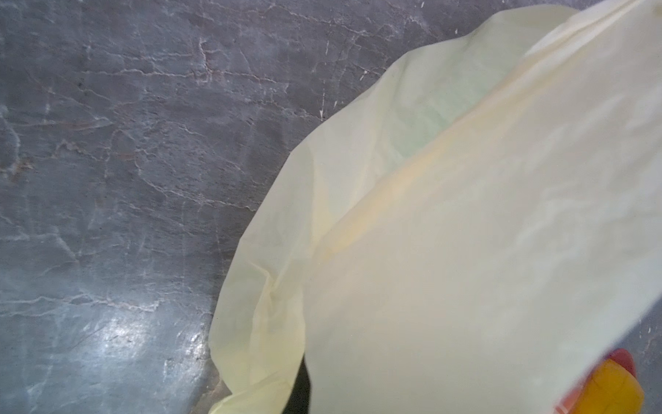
(1) Where along the depth axis is point (116, 196), counting from the camera in millimetres? Roughly is fine. Digits only.
Solution: 118
(2) Quick one: depth of point (46, 208) in millimetres? Roughly is fine. Digits only.
Solution: 108
(3) What distance separates point (369, 52) from the camera in millimetres? Roughly is fine. Digits only.
Solution: 173
(4) Which sits further from the lens, point (83, 298) or point (192, 407)?
Solution: point (192, 407)
